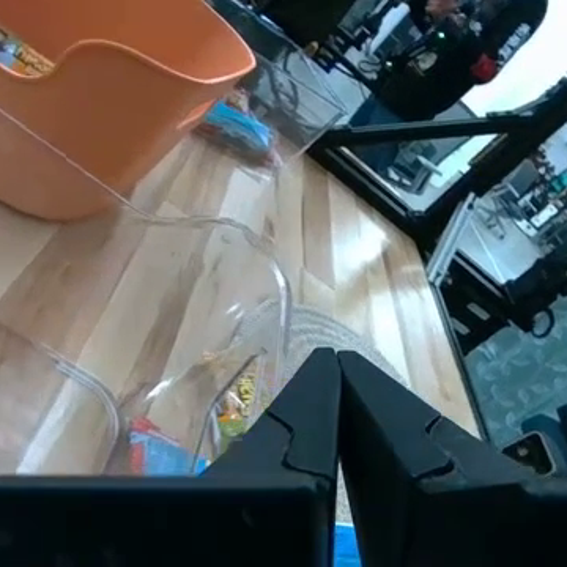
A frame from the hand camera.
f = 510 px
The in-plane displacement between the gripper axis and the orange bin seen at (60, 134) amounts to 0.120 m left and 0.042 m up.
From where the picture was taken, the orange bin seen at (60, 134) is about 0.233 m away.
